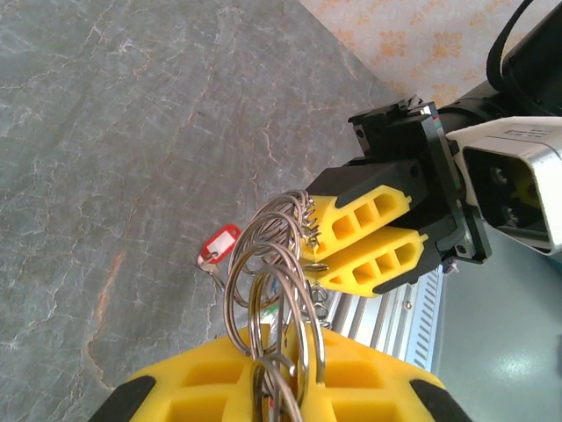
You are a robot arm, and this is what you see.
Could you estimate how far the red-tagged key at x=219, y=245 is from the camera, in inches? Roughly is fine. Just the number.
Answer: 13
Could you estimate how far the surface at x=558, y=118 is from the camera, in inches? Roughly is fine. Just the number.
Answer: 5
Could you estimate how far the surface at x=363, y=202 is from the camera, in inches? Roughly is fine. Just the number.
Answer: 7
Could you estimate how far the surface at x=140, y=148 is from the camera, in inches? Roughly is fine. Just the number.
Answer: 13
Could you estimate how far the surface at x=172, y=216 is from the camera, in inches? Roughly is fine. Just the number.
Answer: 12
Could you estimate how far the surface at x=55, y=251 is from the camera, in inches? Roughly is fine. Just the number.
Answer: 10
